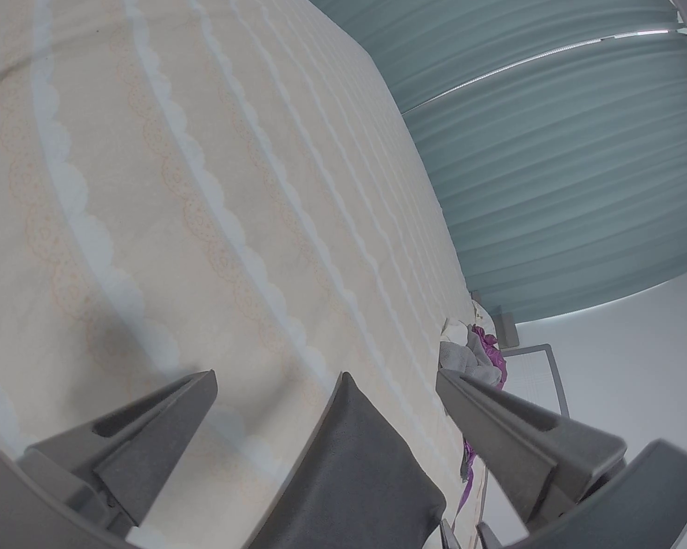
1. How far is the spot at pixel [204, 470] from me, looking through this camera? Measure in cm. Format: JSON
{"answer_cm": 9.2}
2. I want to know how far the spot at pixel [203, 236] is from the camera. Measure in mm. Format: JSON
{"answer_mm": 125}
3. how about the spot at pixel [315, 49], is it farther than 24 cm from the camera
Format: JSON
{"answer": true}
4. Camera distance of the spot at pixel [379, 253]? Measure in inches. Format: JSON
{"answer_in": 12.9}
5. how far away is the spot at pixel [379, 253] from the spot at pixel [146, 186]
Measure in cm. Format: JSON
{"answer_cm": 27.5}
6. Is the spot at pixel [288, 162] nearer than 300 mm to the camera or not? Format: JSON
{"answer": true}
